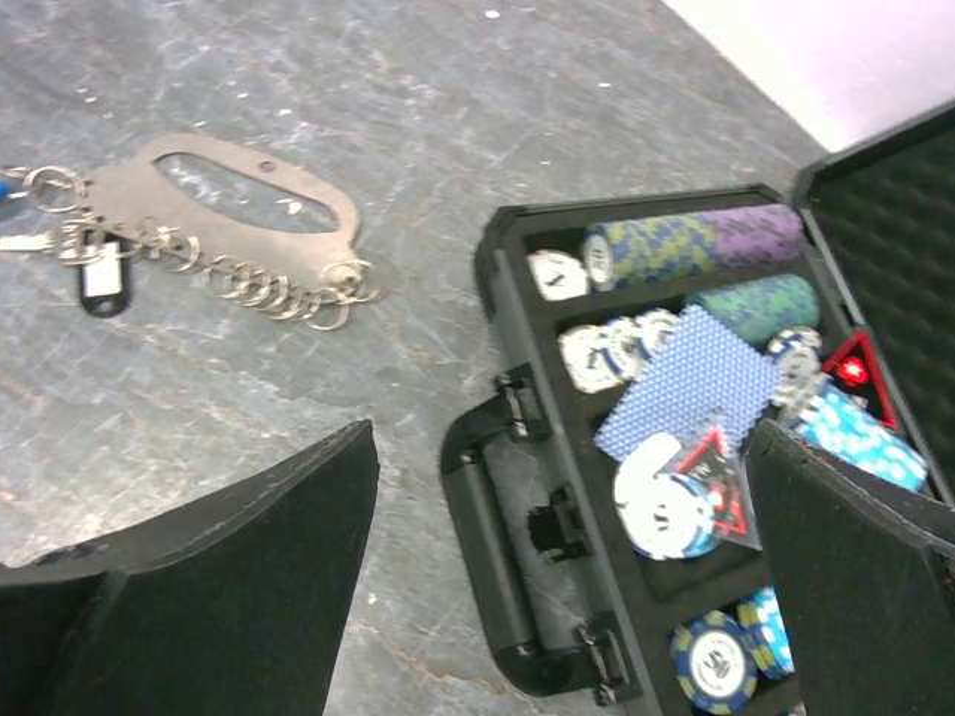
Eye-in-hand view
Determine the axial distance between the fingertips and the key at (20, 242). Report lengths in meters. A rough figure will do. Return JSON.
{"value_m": 0.17}

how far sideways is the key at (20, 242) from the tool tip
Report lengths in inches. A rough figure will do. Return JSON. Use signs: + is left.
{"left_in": 11}

